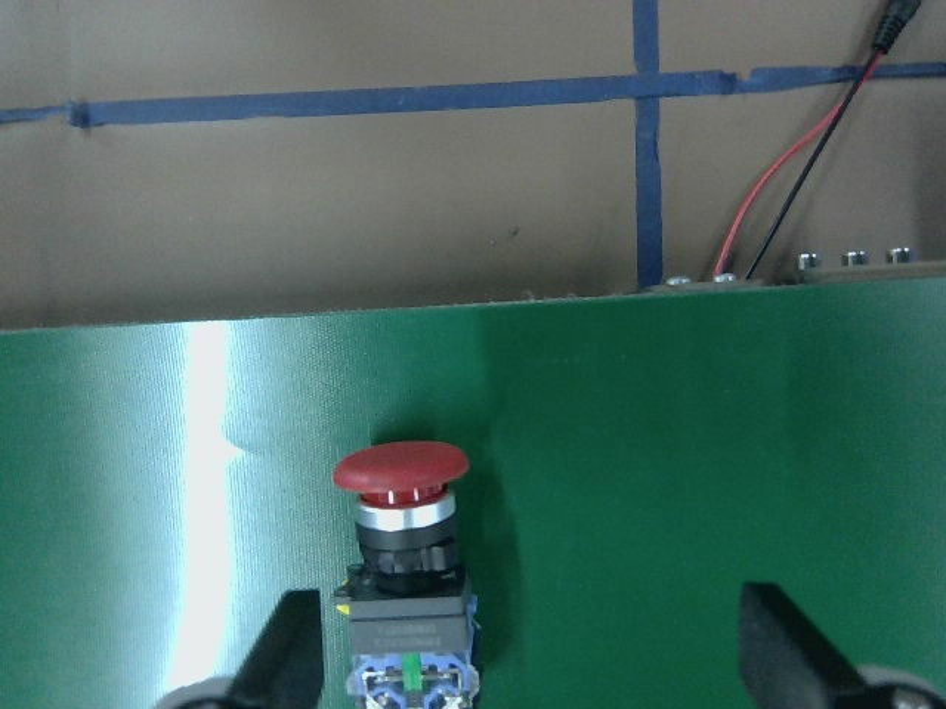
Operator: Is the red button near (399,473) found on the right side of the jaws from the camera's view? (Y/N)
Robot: N
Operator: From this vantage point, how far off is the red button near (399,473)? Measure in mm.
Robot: 198
